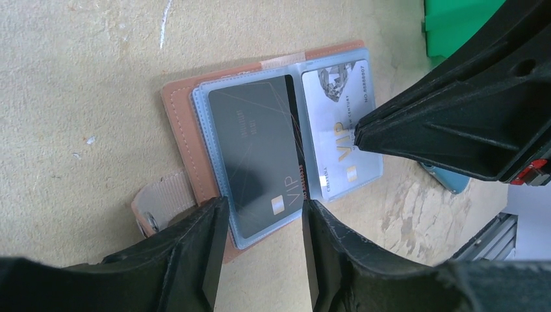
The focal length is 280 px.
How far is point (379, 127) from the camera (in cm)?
15.5
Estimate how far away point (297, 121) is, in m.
0.173
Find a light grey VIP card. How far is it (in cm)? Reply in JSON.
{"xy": [339, 94], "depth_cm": 18.4}
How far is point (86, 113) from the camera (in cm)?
11.7
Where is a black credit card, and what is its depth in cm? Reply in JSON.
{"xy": [253, 107], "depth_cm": 15.4}
